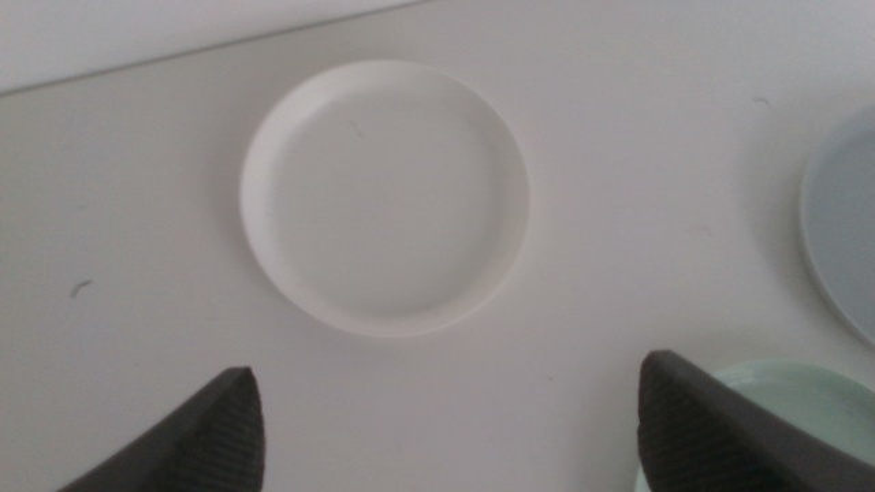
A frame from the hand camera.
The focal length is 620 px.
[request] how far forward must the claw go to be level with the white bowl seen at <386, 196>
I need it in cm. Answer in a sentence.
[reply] Along where the gripper points, the separation between its tips and the white bowl seen at <386, 196> is 30.4 cm.
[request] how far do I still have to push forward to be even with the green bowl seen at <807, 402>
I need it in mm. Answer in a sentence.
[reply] The remaining forward travel before the fingers are even with the green bowl seen at <807, 402> is 215 mm.
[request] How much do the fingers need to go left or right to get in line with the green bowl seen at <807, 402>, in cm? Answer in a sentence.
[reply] The arm's lateral step to align the jaws with the green bowl seen at <807, 402> is 21.9 cm to the right.
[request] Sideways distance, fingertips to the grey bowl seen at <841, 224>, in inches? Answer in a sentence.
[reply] In the left-right direction, the grey bowl seen at <841, 224> is displaced from the claw by 10.6 in to the right.
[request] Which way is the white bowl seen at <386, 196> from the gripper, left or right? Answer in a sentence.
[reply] Relative to my fingers, the white bowl seen at <386, 196> is on my left.
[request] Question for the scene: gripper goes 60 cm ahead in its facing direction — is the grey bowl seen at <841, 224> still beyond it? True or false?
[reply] false
